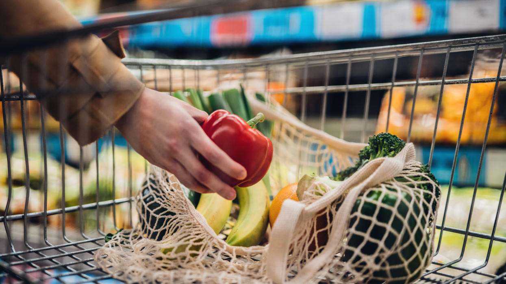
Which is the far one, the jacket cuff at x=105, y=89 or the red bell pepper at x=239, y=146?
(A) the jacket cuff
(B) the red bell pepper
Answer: (B) the red bell pepper
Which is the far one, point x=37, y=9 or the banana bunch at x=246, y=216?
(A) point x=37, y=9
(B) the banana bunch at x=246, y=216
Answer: (B) the banana bunch at x=246, y=216
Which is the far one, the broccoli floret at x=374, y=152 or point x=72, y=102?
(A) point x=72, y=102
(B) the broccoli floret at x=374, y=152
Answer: (B) the broccoli floret at x=374, y=152
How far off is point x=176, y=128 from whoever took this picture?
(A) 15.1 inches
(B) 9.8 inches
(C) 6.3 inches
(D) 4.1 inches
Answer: (A) 15.1 inches
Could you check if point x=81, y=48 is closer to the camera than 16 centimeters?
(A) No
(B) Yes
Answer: (A) No
